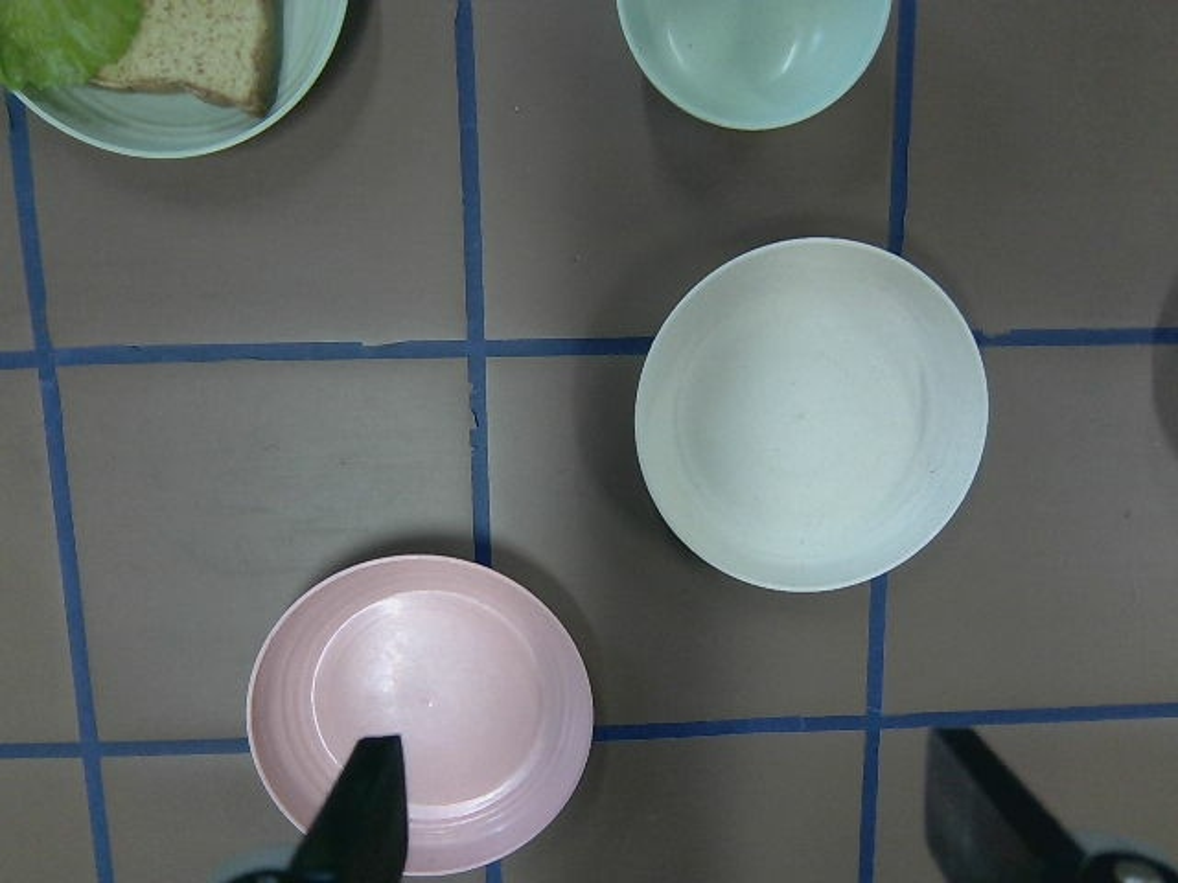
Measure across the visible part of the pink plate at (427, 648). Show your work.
Real span ≈ 20.8 cm
Edges: (264, 645), (581, 775)
Span in pixels = √((581 - 264)² + (775 - 645)²) = 343 px
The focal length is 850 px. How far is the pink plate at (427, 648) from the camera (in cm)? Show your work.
Distance = focal length × real span / span in pixels = 850 × 20.8 / 343 = 51.5 cm
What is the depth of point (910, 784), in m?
0.56
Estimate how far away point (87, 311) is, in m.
0.48
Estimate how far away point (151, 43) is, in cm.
43.6
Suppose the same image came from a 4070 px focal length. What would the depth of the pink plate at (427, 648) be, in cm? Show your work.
Distance = focal length × real span / span in pixels = 4070 × 20.8 / 343 = 246.8 cm
